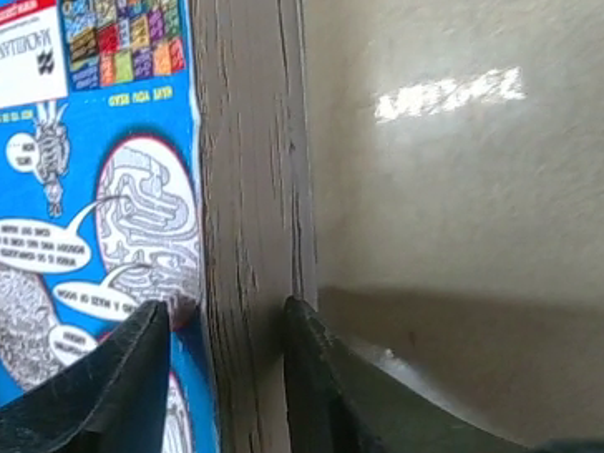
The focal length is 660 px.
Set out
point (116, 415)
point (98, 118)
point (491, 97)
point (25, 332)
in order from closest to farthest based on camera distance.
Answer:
1. point (116, 415)
2. point (491, 97)
3. point (98, 118)
4. point (25, 332)

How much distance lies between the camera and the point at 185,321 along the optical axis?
0.461ft

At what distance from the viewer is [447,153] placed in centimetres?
13.4

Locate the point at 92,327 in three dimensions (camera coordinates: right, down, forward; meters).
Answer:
(-0.055, 0.026, 0.165)

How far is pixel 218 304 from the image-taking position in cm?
13.6

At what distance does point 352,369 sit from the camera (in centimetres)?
10.1

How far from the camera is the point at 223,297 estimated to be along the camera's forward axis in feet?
0.45

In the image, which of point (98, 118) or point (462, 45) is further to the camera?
point (98, 118)

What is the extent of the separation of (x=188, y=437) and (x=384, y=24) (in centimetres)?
9.9

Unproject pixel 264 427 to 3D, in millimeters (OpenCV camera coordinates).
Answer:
(-9, 45, 146)

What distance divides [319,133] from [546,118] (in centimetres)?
4.9

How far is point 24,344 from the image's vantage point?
7.47 inches

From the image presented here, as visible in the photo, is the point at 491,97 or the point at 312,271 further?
the point at 312,271

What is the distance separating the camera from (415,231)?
5.53 inches

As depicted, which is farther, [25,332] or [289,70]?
[25,332]

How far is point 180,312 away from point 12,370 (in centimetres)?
8.9

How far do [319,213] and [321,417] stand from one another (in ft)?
0.24

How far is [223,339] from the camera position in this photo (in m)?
0.14

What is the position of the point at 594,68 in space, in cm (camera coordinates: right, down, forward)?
(4.9, -2.7, 11.7)

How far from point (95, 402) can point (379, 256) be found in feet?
0.26

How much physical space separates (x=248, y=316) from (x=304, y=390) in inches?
1.62

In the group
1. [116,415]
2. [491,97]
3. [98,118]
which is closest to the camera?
[116,415]

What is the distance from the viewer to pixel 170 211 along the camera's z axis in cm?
14.0
